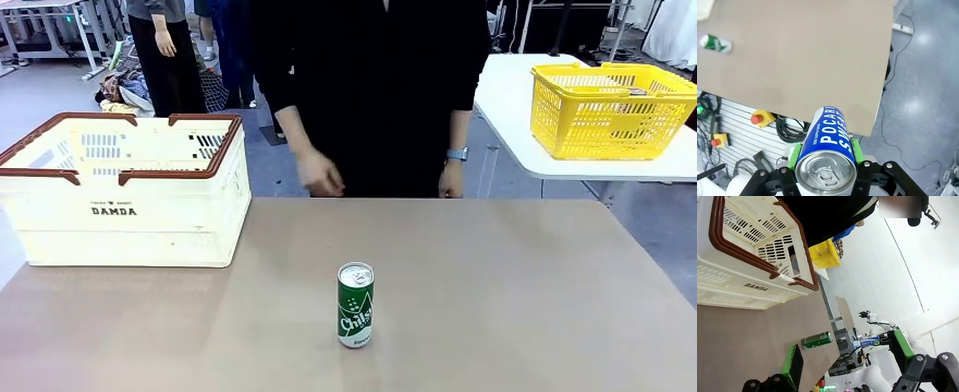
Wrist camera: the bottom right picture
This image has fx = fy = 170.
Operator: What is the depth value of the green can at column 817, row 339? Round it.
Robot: 0.69 meters.
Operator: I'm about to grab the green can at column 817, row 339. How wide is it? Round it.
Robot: 0.05 meters.
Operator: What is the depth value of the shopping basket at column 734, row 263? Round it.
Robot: 0.20 meters.
